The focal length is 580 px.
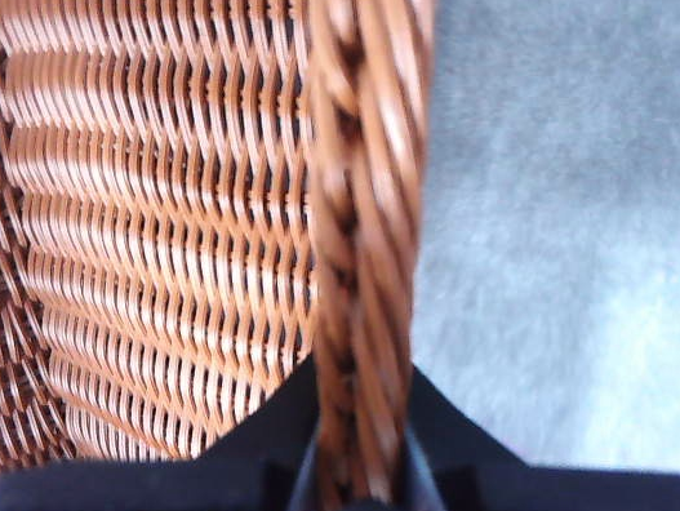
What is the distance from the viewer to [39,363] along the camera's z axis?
227mm

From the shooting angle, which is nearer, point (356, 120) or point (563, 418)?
point (356, 120)

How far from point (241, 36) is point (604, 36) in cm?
9.0

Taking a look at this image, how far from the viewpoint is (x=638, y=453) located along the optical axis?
0.163 metres

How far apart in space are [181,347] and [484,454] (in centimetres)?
12.8

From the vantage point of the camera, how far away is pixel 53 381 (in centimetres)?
22.4

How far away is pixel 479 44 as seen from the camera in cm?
14.2

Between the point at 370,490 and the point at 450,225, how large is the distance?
0.292 ft

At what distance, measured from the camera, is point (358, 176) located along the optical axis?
7.7 centimetres

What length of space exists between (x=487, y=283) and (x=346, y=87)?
10.2cm

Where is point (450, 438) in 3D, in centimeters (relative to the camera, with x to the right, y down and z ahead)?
(1.7, 2.7, 8.8)

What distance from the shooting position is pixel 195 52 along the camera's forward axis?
16.3 cm

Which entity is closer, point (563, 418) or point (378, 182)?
point (378, 182)

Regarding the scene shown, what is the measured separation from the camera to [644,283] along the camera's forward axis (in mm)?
146

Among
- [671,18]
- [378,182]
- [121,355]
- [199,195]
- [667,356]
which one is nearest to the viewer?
[378,182]

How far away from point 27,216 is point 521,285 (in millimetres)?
170

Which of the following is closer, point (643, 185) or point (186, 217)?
point (643, 185)

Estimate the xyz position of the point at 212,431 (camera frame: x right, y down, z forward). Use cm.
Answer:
(-4.0, 5.6, 18.9)

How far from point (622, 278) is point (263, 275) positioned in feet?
0.318

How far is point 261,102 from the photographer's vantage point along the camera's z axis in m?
0.157

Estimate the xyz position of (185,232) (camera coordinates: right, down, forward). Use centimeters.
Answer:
(-4.7, -0.7, 17.9)

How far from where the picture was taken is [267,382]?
6.88 inches

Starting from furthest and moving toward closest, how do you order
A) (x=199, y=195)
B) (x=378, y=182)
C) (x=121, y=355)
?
(x=121, y=355) → (x=199, y=195) → (x=378, y=182)
